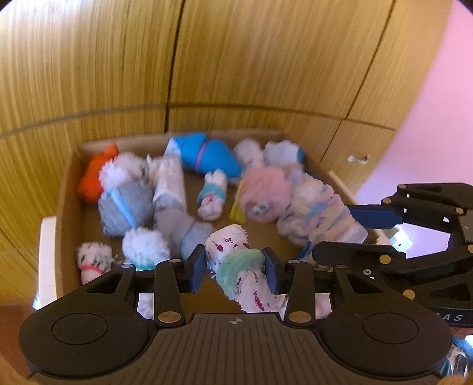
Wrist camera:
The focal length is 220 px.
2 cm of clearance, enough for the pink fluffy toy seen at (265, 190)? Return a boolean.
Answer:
false
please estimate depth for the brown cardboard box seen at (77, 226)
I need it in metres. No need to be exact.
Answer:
Roughly 0.18 m.
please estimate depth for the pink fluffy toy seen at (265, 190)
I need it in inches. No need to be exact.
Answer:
Approximately 9 in.
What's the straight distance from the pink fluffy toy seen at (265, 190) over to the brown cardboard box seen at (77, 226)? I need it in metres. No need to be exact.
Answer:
My estimate is 0.19 m.
